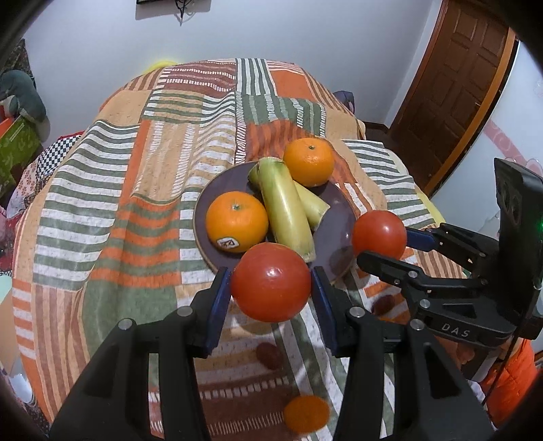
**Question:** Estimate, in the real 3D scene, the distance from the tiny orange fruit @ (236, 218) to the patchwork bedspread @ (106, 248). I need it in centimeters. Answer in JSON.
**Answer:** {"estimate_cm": 14.9}

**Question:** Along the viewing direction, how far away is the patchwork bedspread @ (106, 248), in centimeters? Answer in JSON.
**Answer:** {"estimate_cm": 16.8}

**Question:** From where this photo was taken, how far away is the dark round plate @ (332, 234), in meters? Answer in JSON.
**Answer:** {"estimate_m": 0.243}

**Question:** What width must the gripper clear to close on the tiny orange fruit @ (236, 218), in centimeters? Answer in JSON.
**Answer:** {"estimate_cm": 6.0}

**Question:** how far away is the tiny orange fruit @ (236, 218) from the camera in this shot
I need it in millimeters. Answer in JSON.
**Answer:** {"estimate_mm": 188}

